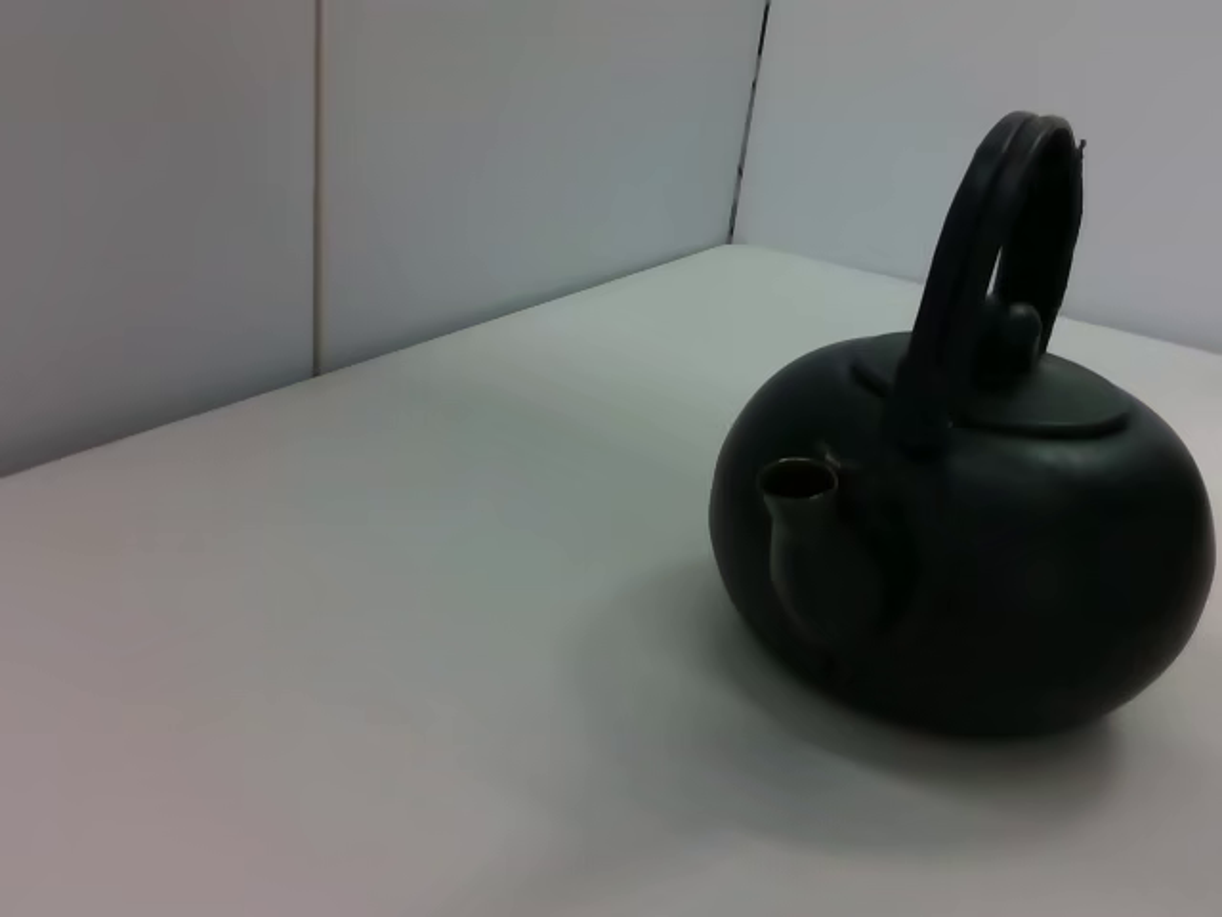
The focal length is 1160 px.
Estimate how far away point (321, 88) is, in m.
0.467
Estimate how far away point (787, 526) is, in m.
0.237
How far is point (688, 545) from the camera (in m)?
0.399
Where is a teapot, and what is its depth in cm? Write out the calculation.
Position in the image: (974, 554)
Opposite edges: (863, 339), (1190, 632)
Apparent size = sqrt((1190 - 863)**2 + (632 - 339)**2) = 439 px
Real size ~ 11.3 cm
Depth = focal length * real size / apparent size = 1160 * 11.3 / 439 = 29.9 cm
